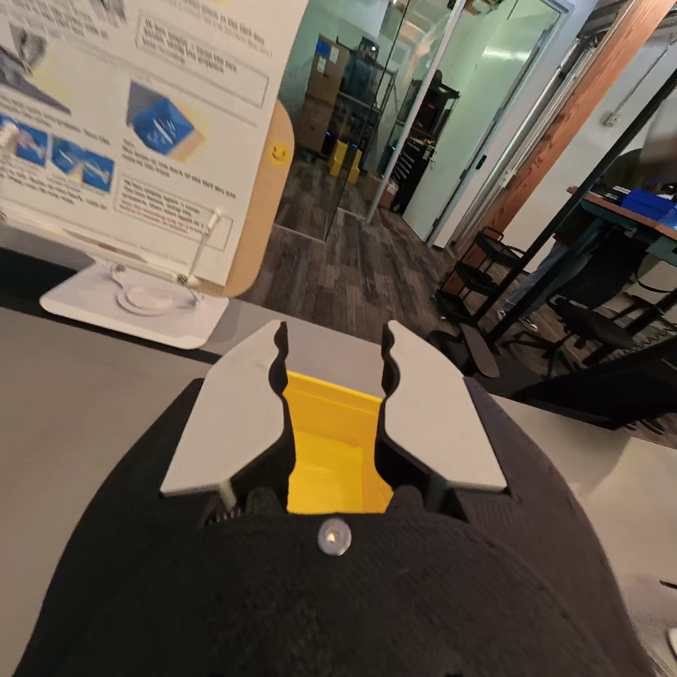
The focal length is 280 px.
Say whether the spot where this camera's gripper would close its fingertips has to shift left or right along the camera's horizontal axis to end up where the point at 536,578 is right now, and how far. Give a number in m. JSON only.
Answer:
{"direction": "right", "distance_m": 0.033}

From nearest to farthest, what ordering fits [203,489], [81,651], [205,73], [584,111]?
[81,651]
[203,489]
[205,73]
[584,111]

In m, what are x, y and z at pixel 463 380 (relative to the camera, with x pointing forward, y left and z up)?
(0.093, -0.041, -0.014)

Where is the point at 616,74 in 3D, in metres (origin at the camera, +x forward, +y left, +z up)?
(1.906, -1.866, 1.771)

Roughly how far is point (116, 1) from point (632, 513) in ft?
3.629

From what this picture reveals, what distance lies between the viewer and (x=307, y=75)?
451.4cm

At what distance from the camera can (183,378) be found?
0.404m

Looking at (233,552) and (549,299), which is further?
(549,299)

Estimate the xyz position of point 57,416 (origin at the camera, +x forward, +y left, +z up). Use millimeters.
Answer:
(316, 313, -87)

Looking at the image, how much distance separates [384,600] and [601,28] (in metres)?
4.740

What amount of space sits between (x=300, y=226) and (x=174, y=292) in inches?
102.57

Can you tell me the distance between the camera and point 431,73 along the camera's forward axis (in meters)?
2.825

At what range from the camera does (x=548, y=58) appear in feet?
9.300

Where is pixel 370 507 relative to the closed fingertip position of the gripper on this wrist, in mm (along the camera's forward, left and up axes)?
(204, -41, -215)

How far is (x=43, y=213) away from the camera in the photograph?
0.316 metres

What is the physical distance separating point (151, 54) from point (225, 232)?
6.81 inches

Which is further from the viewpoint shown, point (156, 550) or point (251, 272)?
point (251, 272)

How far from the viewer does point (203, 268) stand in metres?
0.349

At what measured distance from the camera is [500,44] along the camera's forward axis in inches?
128.78

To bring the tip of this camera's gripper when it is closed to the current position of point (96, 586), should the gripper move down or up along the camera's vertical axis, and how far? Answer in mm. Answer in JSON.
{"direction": "down", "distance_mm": 48}

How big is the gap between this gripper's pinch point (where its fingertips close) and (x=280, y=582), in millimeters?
110

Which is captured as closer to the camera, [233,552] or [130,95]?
[233,552]

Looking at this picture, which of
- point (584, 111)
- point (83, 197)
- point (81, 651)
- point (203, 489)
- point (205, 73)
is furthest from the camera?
point (584, 111)

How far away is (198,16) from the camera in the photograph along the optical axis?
278 millimetres

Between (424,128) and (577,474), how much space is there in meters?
5.646

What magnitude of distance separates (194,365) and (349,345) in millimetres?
298

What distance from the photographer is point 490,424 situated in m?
0.077
